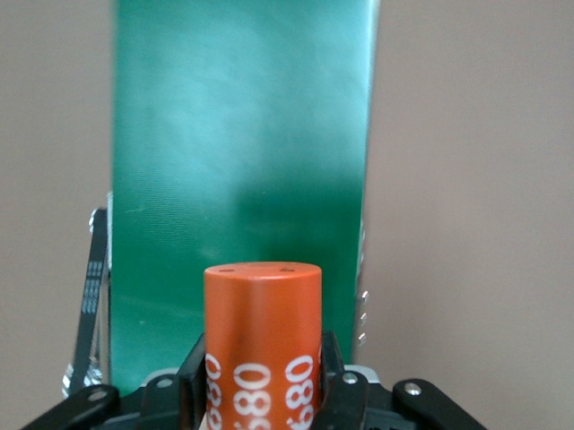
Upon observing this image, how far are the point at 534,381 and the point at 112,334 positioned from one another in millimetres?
303

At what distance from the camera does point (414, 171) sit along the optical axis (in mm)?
266

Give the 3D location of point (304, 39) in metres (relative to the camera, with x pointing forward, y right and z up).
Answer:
(0.196, 0.008, 0.102)

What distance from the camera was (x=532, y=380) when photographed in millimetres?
261

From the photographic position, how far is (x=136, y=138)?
7.84 inches

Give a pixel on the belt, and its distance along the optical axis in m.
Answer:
(91, 291), 0.224 m

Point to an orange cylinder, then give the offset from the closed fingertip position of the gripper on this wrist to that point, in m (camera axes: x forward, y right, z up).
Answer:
(262, 332), offset (-0.049, 0.001, 0.025)

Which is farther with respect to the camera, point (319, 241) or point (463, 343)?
point (463, 343)

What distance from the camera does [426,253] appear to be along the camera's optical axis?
260 millimetres

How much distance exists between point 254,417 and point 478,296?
0.690 feet

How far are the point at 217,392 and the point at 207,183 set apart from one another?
0.390ft

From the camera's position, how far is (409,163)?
0.874 ft

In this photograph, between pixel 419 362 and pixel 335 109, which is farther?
pixel 419 362

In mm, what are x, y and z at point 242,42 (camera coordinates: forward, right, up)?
(195, -27, 100)

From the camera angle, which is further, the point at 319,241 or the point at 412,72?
the point at 412,72

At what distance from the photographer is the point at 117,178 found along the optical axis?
0.660 ft

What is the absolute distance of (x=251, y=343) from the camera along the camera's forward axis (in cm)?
11.5

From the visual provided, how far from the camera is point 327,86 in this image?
0.654 feet

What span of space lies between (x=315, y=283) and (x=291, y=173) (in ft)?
0.302
